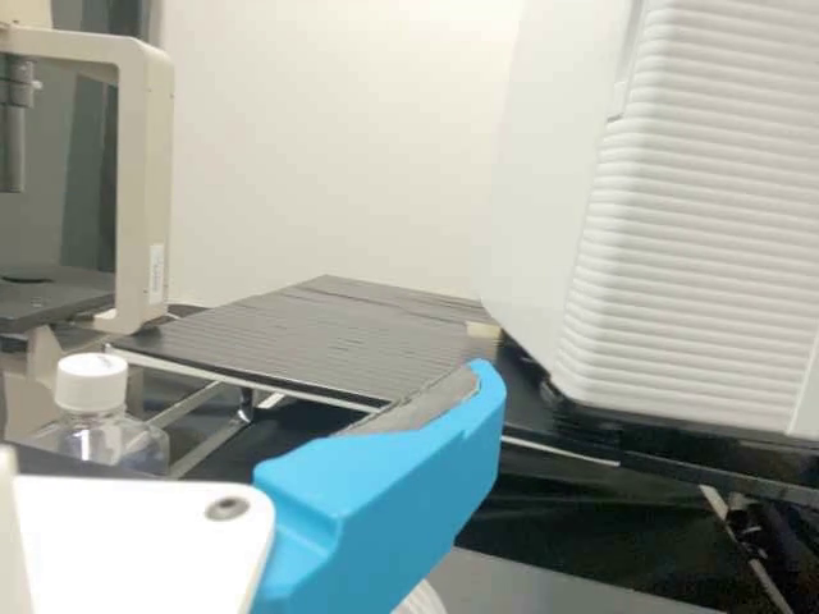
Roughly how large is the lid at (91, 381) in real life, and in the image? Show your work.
True size ~ 3.9 cm
Edges: (91, 353), (91, 412)
Size in the image = 412 - 353 = 59 px
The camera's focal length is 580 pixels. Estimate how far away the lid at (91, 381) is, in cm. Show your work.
Distance from the camera = focal length * true size / size in the image = 580 * 3.9 / 59 = 38.3 cm
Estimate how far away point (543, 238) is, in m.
0.434
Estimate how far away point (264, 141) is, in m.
1.152
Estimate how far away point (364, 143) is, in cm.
111.2
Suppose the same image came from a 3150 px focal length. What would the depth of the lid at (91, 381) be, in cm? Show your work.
Distance from the camera = focal length * true size / size in the image = 3150 * 3.9 / 59 = 208.2 cm
